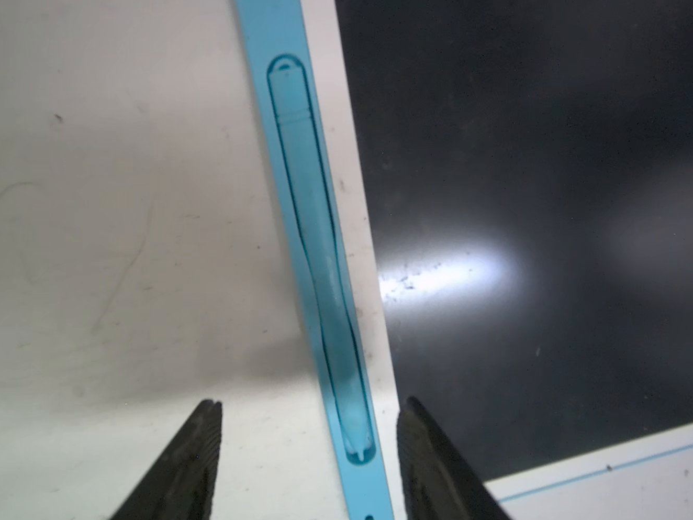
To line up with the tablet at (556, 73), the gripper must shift right.
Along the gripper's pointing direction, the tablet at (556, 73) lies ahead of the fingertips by 4.5 cm.
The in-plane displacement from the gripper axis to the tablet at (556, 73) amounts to 7.0 cm right and 7.7 cm up.
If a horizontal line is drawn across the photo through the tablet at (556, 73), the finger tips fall below it.
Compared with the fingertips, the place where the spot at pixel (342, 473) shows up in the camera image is lower.
